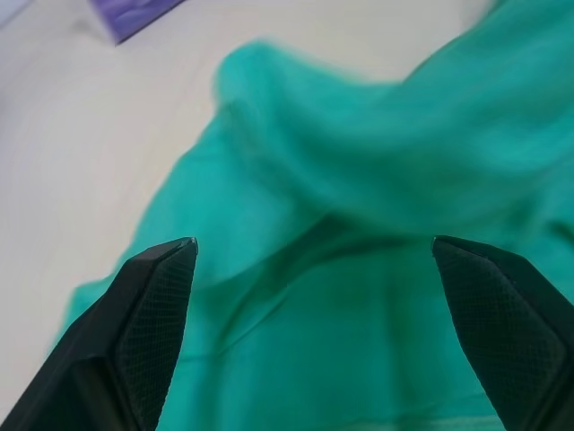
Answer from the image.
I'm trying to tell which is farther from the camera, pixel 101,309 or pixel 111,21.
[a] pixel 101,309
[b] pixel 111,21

b

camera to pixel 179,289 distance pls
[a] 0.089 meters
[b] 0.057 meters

a

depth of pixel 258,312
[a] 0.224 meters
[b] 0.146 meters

b

